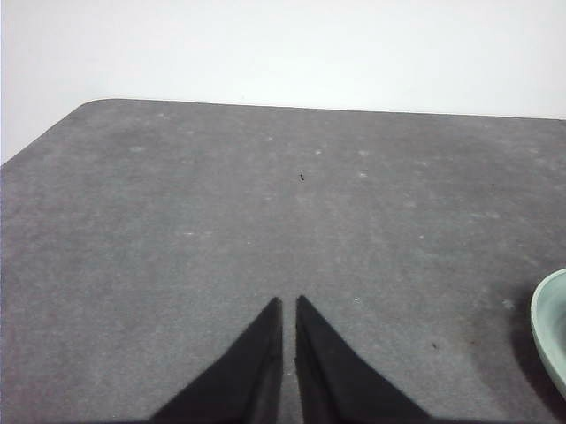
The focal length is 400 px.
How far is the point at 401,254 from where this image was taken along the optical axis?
1.192ft

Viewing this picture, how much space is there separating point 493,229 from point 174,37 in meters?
0.549

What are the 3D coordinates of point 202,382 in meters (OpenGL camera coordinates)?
(-0.017, -0.033, -0.078)

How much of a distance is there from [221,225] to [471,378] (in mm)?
241

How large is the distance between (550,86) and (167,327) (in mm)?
799

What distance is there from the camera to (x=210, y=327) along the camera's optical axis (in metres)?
0.277

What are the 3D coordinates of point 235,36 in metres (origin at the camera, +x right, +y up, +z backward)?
(-0.088, 0.287, -0.657)

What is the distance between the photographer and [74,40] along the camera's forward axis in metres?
0.640

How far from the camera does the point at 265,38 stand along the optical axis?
662 millimetres

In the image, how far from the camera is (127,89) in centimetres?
69.0

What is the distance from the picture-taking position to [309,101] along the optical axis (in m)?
0.725

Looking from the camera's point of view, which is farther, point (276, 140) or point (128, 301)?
point (276, 140)

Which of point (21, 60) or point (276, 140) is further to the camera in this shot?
point (21, 60)

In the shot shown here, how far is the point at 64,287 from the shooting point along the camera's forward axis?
30.1 centimetres

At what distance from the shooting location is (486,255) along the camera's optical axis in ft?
1.221

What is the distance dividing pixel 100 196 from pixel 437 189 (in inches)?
14.92

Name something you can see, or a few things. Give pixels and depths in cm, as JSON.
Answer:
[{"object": "green plate", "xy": [550, 332], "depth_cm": 29.2}, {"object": "bare counter", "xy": [265, 203], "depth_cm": 42.7}]
